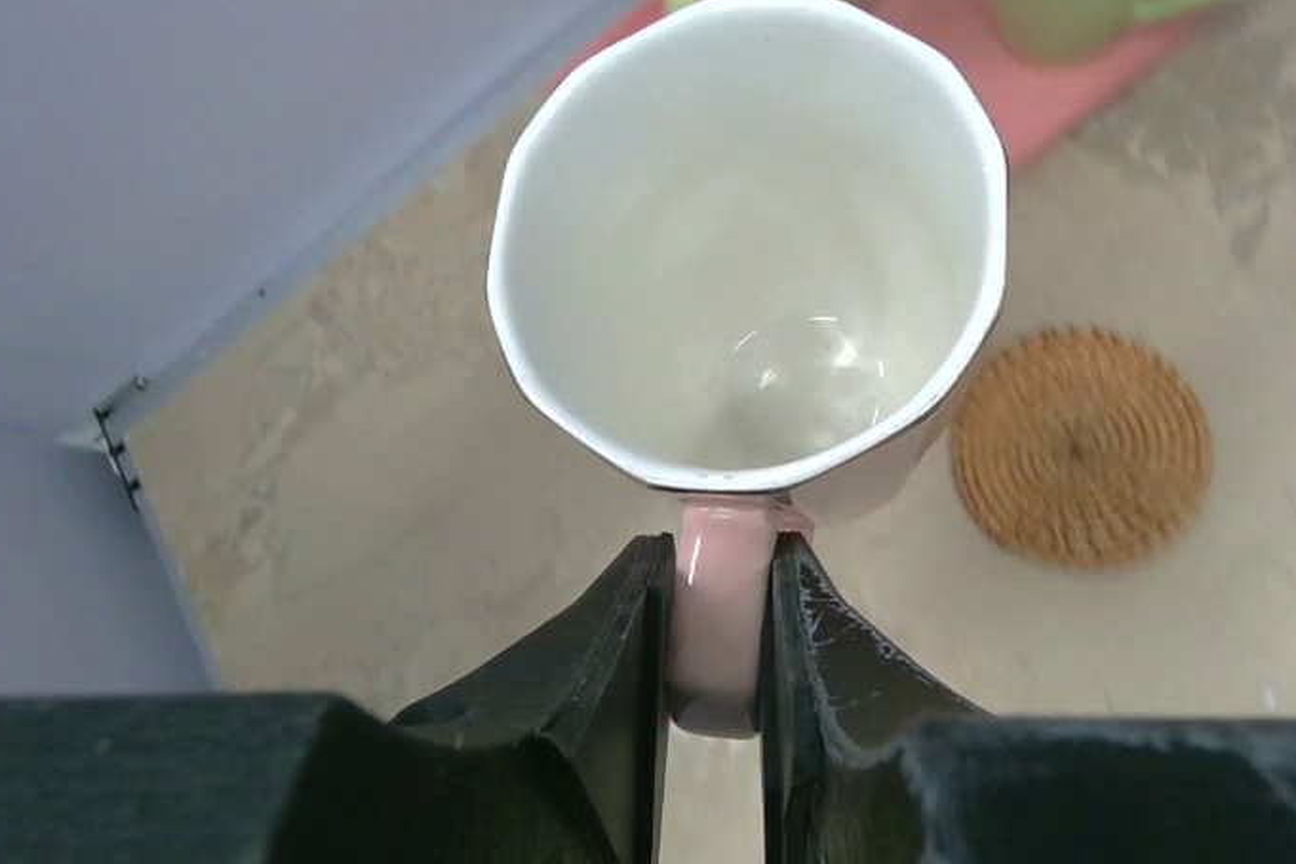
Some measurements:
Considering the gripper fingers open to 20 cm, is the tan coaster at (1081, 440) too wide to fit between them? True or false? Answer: False
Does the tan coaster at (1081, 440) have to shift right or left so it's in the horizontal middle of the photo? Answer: Left
